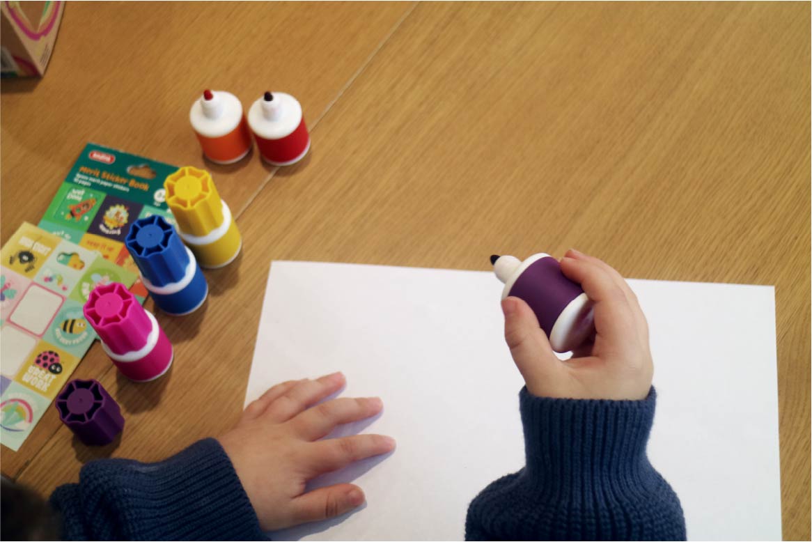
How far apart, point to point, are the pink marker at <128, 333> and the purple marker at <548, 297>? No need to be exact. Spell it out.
two hundred thirty-four millimetres
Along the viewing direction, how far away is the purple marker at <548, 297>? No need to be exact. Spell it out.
five hundred seventy-two millimetres
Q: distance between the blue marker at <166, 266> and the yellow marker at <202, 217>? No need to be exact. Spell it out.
thirty-six millimetres
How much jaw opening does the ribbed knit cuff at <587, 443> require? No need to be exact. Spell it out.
sixty millimetres
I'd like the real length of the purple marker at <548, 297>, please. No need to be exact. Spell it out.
sixty-three millimetres
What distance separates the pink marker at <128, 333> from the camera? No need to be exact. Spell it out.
six hundred thirty millimetres
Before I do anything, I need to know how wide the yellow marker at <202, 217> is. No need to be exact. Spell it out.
thirty-two millimetres
